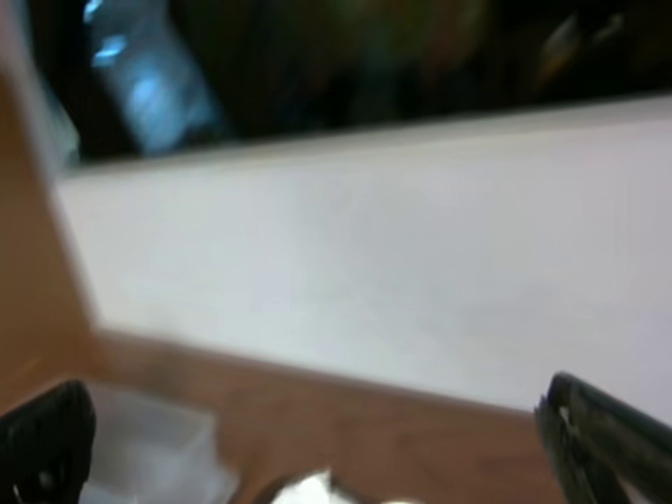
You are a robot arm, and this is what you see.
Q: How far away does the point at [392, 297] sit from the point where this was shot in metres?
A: The point at [392, 297] sits 0.669 m from the camera.
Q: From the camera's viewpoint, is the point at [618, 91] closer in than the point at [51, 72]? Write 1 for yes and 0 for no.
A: 1
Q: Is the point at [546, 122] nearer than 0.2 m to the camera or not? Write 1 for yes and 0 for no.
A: 0
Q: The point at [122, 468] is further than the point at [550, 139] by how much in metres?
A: Relative to the camera, the point at [122, 468] is deeper than the point at [550, 139] by 0.092 m.
